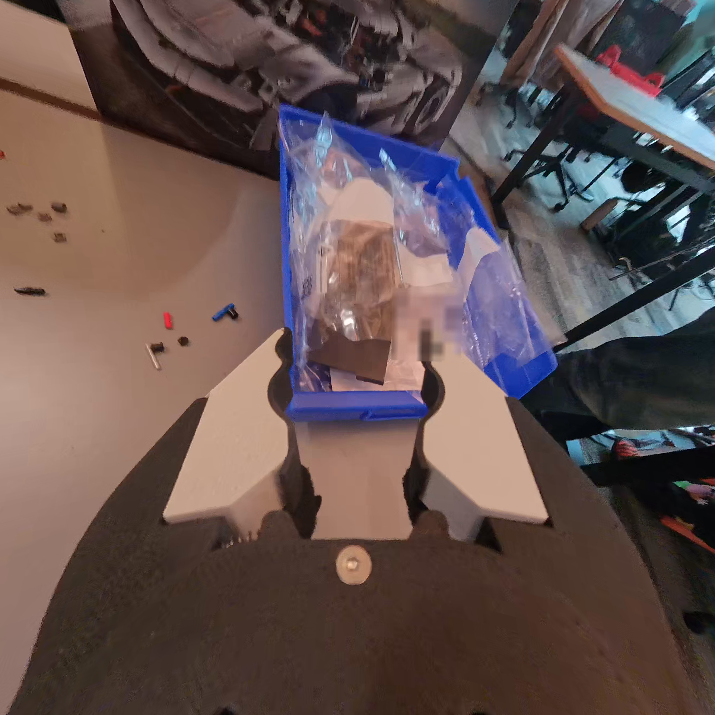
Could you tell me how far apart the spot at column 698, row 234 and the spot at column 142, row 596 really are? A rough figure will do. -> Estimated: 298 cm.
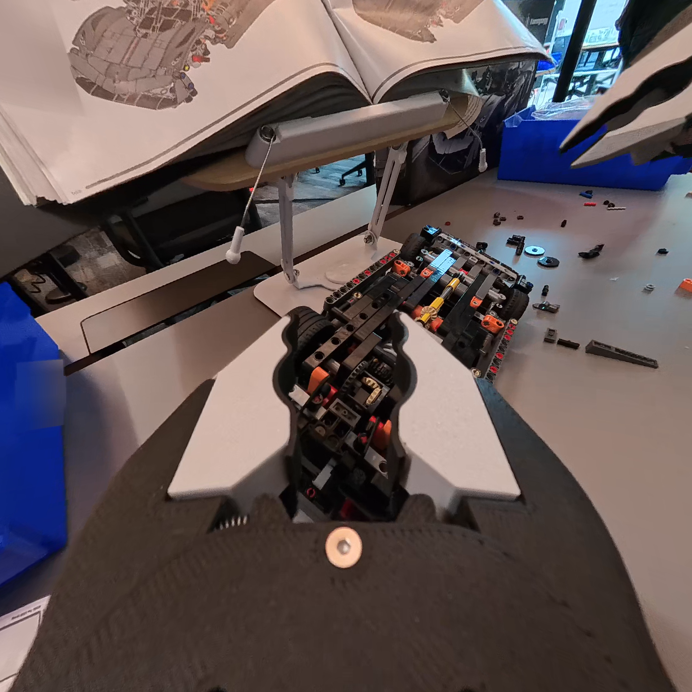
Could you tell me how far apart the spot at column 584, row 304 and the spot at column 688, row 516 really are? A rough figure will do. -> Estimated: 21 cm.
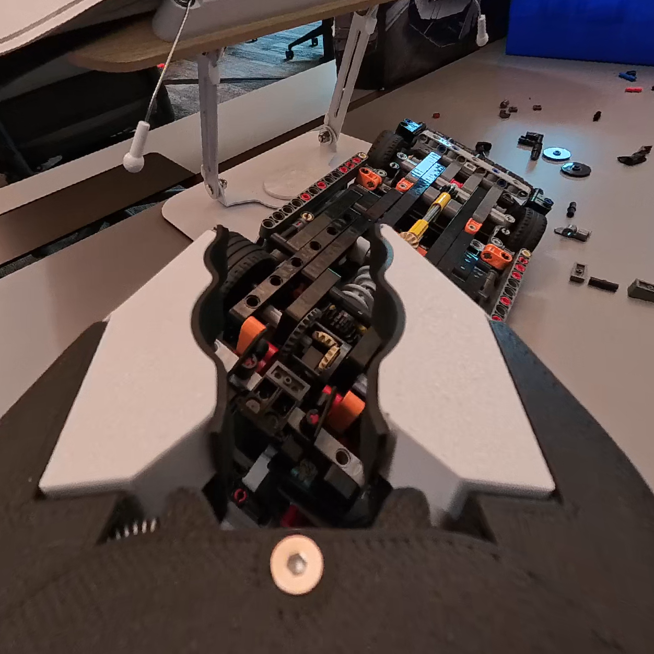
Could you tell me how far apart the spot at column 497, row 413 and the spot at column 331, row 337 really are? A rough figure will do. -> Estimated: 11 cm.
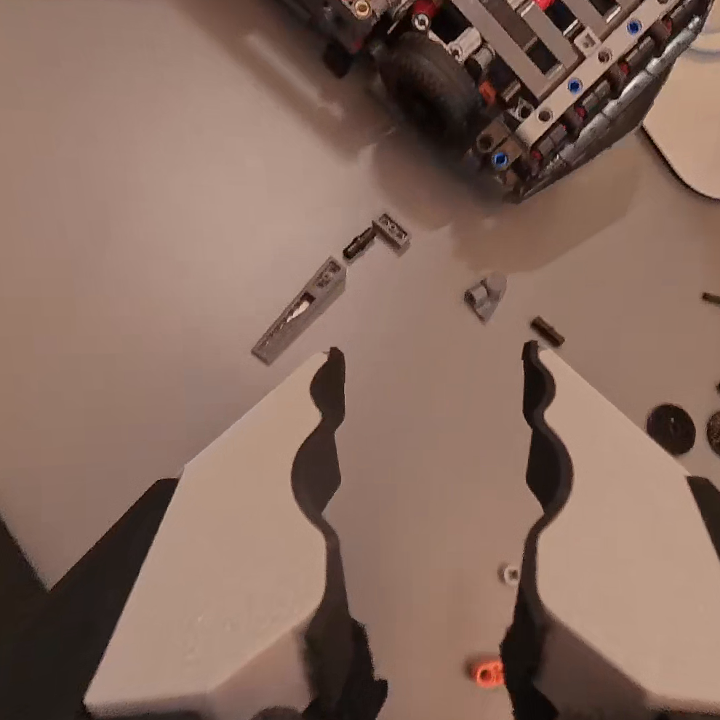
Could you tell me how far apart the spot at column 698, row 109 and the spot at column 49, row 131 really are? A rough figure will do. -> Estimated: 30 cm.
